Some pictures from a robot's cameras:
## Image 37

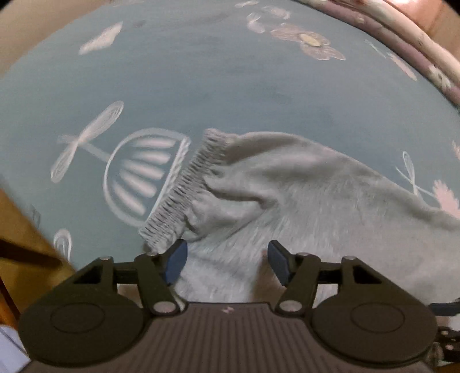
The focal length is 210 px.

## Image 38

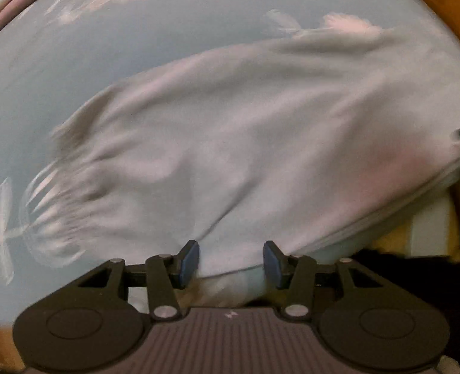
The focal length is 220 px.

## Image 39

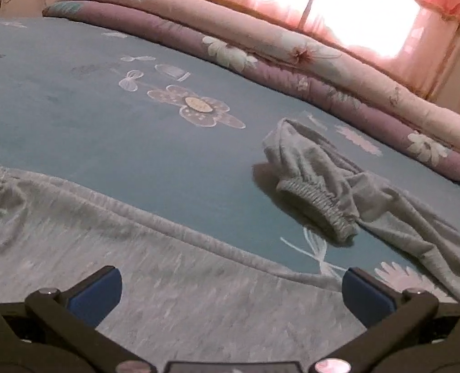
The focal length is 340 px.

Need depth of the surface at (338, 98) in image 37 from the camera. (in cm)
Maybe 27.8 cm.
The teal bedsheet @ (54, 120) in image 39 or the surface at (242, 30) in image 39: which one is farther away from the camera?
The surface at (242, 30) in image 39, by depth.
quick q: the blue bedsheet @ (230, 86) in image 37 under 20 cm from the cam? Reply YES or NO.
NO
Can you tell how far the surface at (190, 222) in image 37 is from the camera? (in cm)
Roughly 15.7 cm from the viewpoint.
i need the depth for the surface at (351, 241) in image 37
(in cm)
17.8 cm from the camera.
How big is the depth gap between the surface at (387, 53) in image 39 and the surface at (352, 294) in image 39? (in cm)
The gap is 204.9 cm.
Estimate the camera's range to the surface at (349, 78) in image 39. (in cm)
It's 96.6 cm away.
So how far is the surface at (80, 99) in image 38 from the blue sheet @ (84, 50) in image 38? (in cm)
About 10.2 cm.
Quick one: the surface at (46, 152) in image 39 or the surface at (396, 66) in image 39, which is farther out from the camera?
The surface at (396, 66) in image 39 is further away.
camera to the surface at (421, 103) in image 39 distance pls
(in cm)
About 96.8 cm.
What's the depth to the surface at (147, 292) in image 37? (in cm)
It's 6.9 cm away.
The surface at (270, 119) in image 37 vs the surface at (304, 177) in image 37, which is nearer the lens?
The nearer one is the surface at (304, 177) in image 37.
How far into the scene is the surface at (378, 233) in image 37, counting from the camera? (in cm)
Around 18.6 cm.
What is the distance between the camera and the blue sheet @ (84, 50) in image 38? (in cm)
The blue sheet @ (84, 50) in image 38 sits about 21.7 cm away.
